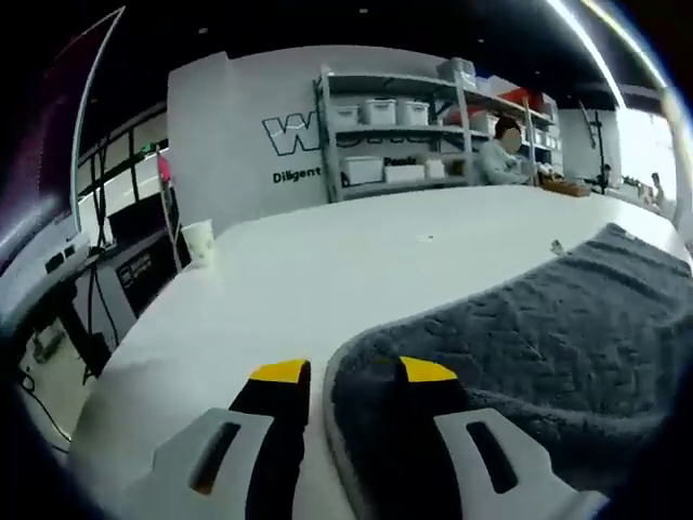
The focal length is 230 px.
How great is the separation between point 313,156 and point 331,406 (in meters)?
2.553

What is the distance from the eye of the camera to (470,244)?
0.324 meters

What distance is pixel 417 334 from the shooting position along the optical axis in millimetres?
161

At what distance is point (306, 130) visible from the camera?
220.7 centimetres

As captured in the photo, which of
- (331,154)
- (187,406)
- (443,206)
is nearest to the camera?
(187,406)

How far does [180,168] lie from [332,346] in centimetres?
266.6

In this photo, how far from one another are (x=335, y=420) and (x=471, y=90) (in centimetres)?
310.8

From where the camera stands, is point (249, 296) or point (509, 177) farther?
point (509, 177)

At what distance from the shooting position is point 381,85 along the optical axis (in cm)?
191.2

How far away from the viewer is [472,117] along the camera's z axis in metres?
2.560

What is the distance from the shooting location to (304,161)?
91.40 inches

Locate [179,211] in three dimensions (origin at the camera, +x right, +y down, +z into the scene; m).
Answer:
(-1.835, -0.505, 1.916)

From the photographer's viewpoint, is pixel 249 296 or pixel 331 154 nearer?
pixel 249 296

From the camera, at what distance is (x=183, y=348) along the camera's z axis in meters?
0.173

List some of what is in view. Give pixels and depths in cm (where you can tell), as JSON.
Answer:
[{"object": "paper cup", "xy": [198, 241], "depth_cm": 37.7}, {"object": "seated person", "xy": [500, 152], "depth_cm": 129.4}, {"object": "towel", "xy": [541, 336]}]

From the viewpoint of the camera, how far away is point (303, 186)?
7.908 feet

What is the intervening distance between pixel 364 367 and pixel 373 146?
106.56 inches

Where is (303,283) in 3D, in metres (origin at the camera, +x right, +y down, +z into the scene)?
(-0.059, 0.030, 0.281)
